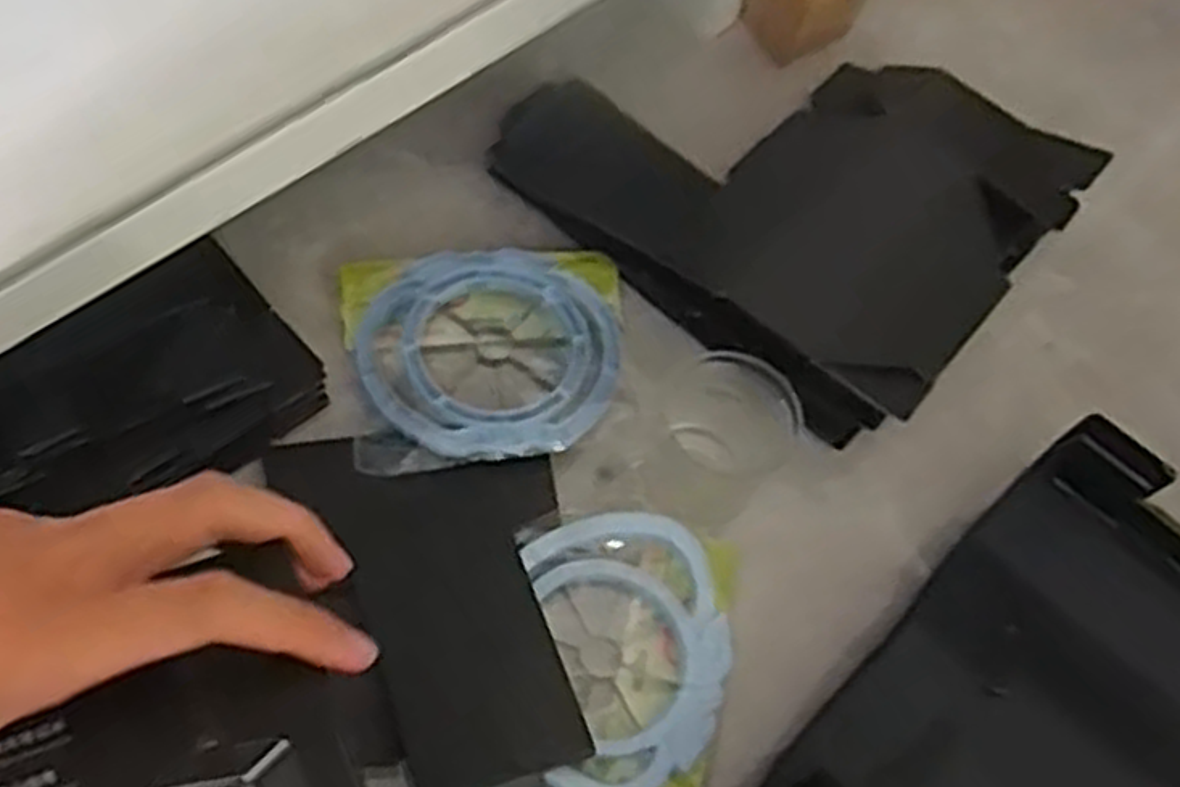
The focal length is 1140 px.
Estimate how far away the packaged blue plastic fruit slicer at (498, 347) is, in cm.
72.3
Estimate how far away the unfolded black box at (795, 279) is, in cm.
76.5
